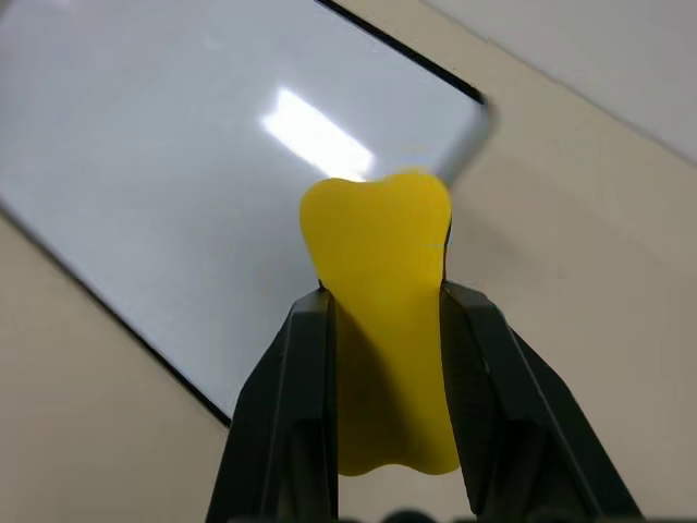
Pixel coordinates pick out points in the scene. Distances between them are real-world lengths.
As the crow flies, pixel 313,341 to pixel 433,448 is 0.043 meters.
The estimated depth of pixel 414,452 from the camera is 0.095 meters.
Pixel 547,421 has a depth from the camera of 0.061 meters.
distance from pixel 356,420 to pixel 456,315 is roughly 0.034 meters
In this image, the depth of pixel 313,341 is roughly 0.073 meters.
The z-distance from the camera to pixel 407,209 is 0.101 meters.
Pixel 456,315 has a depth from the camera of 0.082 meters.
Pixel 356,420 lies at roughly 0.095 meters from the camera.
